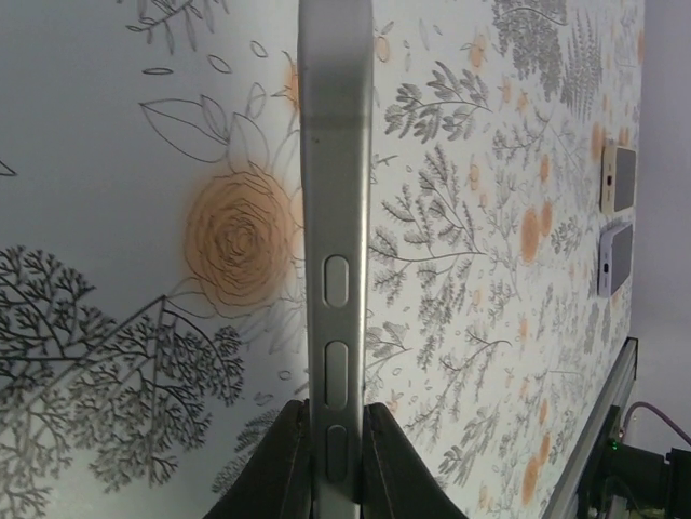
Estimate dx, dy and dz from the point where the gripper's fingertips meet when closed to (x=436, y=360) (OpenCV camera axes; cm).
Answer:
(4.7, 1.6, 14.1)

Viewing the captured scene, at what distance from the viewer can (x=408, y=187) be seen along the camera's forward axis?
0.661 feet

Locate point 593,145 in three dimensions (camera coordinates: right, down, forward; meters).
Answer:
(0.247, -0.114, 0.472)

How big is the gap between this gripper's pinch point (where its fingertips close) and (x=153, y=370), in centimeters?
5.0

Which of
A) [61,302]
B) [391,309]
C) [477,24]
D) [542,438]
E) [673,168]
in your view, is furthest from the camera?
[673,168]

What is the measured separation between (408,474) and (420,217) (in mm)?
159

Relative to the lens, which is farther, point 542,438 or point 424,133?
point 542,438

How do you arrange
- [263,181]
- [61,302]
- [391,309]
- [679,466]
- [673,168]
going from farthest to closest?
1. [673,168]
2. [679,466]
3. [391,309]
4. [263,181]
5. [61,302]

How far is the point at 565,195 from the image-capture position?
40.4 centimetres

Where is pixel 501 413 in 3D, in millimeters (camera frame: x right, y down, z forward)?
(105, 104, 318)

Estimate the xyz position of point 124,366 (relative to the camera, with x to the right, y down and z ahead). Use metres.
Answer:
(-0.052, 0.025, 0.108)

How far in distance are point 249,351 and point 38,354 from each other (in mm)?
58

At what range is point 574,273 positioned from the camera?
0.453m

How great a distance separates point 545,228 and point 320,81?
13.68 inches

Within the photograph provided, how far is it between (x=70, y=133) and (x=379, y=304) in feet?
0.419

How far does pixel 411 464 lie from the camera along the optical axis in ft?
0.217

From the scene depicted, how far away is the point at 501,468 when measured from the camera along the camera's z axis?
1.070ft

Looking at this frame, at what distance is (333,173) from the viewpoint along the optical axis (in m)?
0.060

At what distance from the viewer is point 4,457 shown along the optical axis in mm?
89

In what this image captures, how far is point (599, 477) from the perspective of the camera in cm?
59.2

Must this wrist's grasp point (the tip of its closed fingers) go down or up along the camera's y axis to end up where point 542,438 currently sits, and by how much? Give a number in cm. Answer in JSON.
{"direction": "down", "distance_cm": 11.9}

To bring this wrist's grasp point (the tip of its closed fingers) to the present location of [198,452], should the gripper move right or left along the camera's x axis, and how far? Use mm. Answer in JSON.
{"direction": "left", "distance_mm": 39}

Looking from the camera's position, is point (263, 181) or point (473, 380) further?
point (473, 380)

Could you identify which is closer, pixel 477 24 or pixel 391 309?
pixel 391 309

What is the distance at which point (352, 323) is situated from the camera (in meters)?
0.067

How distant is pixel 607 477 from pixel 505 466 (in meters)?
0.352

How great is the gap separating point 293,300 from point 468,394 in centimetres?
16.2
